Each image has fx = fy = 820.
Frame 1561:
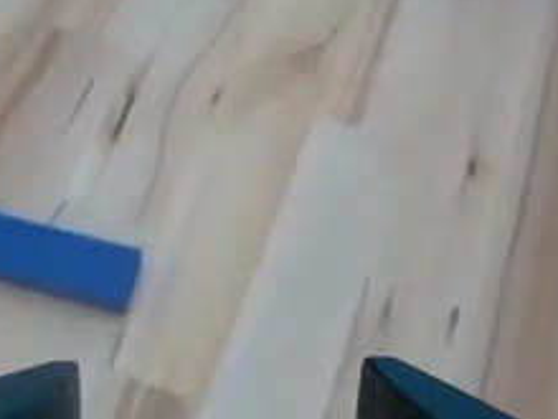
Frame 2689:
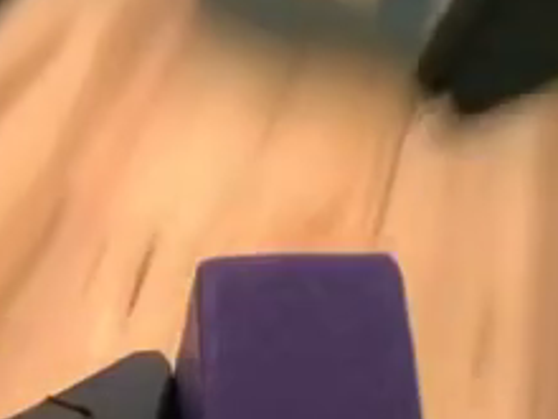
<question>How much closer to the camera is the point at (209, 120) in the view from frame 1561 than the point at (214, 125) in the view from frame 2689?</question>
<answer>7 centimetres</answer>
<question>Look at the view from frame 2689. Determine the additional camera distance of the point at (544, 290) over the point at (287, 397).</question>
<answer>Approx. 36 centimetres</answer>
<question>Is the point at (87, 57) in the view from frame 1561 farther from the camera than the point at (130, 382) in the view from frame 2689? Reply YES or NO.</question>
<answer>YES</answer>
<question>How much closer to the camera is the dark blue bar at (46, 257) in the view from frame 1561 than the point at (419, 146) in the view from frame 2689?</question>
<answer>16 centimetres</answer>
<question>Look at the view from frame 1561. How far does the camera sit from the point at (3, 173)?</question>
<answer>Approx. 34 centimetres</answer>
